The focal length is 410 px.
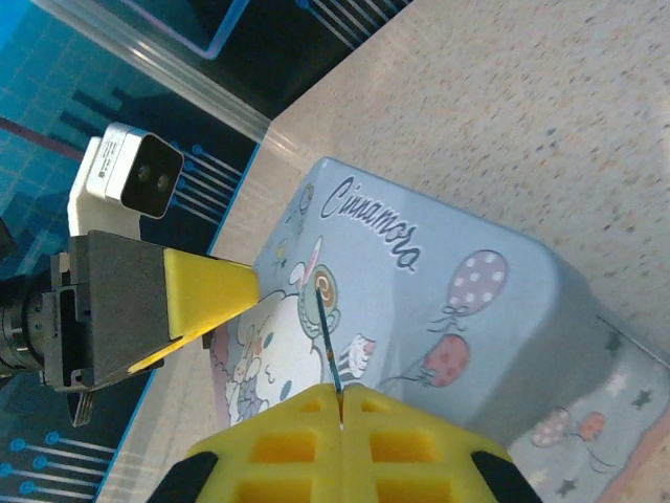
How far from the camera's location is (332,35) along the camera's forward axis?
1.823 ft

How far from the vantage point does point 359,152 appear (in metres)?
0.379

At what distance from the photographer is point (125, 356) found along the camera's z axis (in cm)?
15.4

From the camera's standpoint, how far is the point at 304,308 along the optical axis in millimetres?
159

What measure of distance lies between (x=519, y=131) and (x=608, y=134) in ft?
0.167

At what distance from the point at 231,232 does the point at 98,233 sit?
499 mm

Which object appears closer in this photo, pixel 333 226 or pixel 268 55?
pixel 333 226

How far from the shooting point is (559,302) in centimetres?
8.0

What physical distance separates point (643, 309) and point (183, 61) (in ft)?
2.643

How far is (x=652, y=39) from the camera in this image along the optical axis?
17.6cm

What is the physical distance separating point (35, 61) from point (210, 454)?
0.830 meters

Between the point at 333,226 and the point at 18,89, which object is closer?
the point at 333,226

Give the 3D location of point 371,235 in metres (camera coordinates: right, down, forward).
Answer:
(0.012, -0.007, 0.142)

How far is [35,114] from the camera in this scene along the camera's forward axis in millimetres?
653

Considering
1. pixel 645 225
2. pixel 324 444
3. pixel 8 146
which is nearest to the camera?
pixel 324 444

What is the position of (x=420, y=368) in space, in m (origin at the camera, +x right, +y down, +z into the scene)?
(0.020, 0.027, 0.098)

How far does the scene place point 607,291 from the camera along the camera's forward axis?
14.5 centimetres
